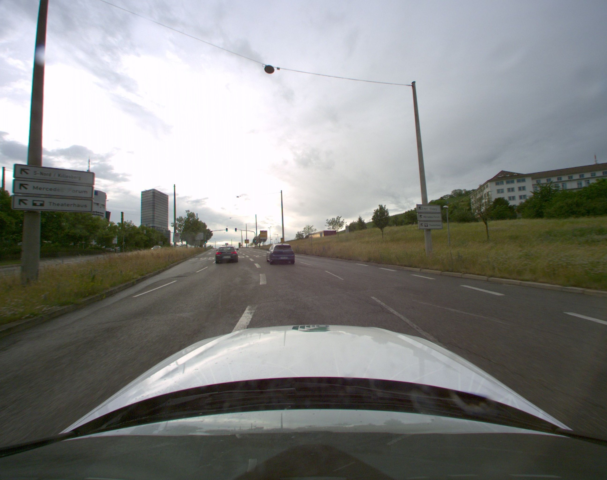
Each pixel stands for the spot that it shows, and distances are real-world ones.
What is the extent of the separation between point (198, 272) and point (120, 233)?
2958 inches

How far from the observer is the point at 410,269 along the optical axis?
12.4 meters

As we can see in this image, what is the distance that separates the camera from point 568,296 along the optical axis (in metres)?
6.09

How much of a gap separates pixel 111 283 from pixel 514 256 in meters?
16.3

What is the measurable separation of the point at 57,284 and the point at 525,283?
1447cm

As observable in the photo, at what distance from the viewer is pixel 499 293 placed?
641 centimetres

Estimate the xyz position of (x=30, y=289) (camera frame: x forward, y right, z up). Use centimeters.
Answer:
(670, -818, -148)

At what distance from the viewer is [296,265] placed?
48.9ft

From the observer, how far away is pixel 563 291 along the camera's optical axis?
659cm

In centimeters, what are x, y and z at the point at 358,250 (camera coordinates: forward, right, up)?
(1945, 436, -98)

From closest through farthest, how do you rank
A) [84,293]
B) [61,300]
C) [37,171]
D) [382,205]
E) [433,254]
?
[61,300]
[84,293]
[37,171]
[433,254]
[382,205]

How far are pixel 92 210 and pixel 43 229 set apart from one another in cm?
4340

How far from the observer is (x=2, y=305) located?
16.7 ft

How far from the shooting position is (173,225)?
43.6 metres

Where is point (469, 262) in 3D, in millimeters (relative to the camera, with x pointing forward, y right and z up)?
(11421, 8140, -1194)

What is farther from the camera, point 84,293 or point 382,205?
point 382,205

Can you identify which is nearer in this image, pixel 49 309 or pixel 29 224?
pixel 49 309

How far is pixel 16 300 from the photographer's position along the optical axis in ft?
17.4

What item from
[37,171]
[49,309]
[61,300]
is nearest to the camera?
[49,309]

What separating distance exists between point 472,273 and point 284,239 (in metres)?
37.0

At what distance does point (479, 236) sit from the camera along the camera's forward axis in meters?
23.9

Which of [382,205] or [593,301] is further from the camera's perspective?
[382,205]

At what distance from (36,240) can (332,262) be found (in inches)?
2004
